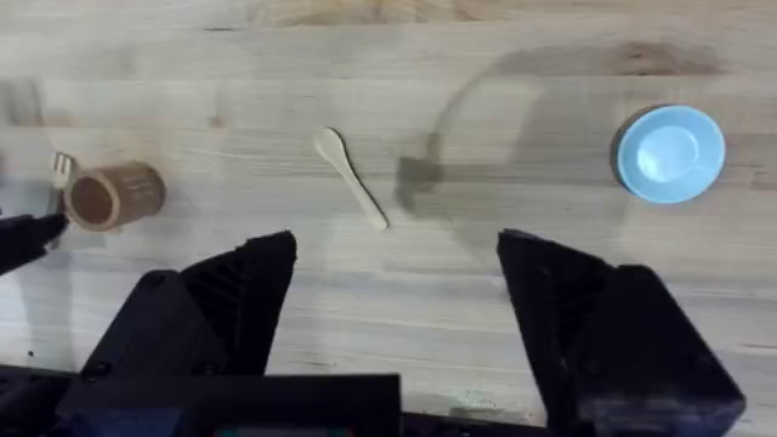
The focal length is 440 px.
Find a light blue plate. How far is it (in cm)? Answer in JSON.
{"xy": [673, 143], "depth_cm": 36.4}
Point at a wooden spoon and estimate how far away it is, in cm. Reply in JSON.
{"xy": [330, 146], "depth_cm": 41.3}
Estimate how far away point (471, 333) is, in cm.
43.5
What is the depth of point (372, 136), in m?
0.409
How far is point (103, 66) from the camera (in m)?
0.438
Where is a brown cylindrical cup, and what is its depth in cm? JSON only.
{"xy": [114, 194], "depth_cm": 40.1}
